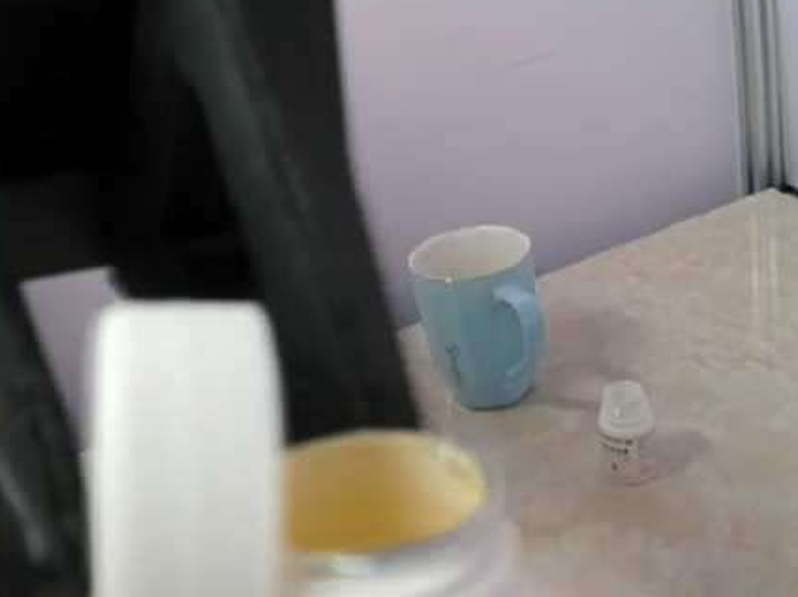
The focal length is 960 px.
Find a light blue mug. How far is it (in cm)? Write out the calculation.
Position in the image: (472, 275)
Edges: (465, 230), (496, 406)
Size in the image = √((496 − 465)² + (406 − 230)²) = 179 px
True size ≈ 12.4 cm
Distance = focal length × true size ÷ size in the image = 960 × 12.4 ÷ 179 = 66.5 cm
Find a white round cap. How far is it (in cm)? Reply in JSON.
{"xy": [184, 460], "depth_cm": 6.6}
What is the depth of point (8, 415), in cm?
7.2
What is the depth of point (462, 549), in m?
0.066
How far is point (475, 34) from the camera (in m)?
0.787
